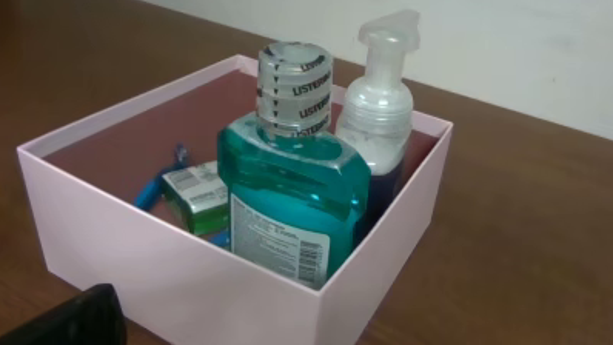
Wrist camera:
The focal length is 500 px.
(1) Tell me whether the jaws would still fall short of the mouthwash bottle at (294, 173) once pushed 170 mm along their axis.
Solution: no
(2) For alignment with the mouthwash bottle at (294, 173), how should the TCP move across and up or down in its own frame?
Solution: left by 31 mm, then down by 38 mm
